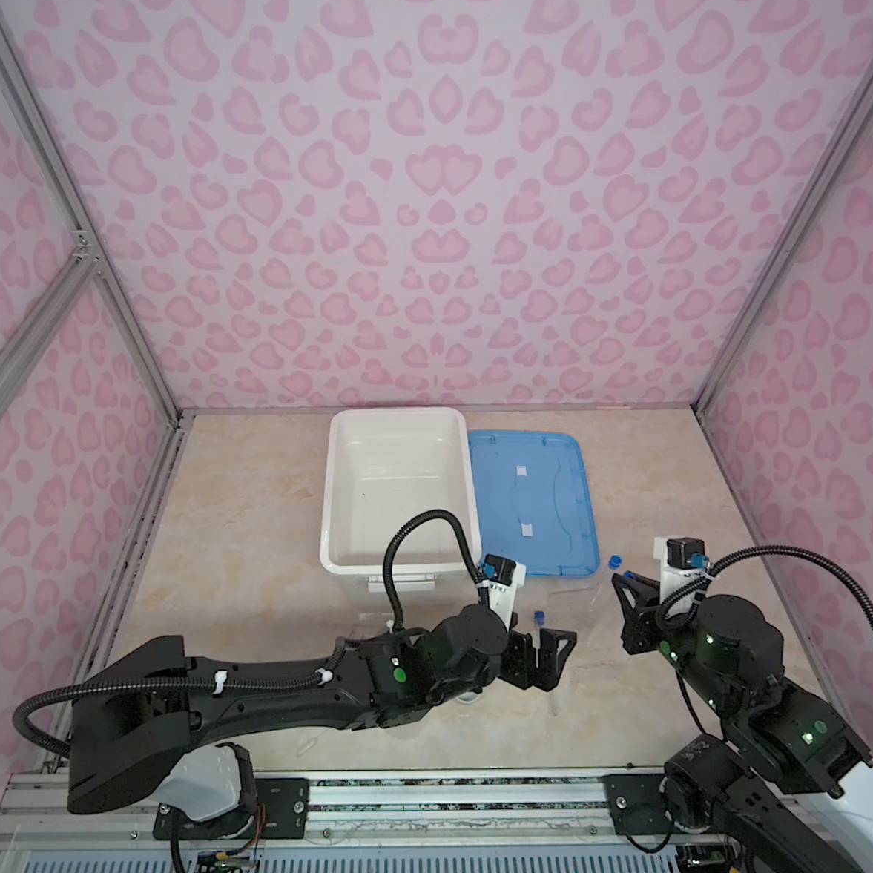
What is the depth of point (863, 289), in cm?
83.7
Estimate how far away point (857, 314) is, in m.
0.846
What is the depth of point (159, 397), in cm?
120.2
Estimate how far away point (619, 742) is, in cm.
80.7
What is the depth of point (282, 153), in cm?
86.5
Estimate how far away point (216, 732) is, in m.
0.449
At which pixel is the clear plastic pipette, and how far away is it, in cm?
(300, 752), 80.3 cm
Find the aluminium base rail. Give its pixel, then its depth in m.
(513, 821), 0.738 m
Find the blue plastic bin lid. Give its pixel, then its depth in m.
(533, 509), 1.063 m
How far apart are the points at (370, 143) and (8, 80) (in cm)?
49.5
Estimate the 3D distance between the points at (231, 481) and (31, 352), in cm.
43.4
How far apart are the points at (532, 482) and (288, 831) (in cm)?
69.9
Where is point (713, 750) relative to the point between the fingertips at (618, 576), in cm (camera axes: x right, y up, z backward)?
8.8, -19.4, 6.9
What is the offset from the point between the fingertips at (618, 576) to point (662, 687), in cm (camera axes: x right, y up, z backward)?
11.2, -19.6, -11.8
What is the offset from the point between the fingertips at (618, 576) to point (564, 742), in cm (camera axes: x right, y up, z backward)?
-5.4, -25.7, -6.9
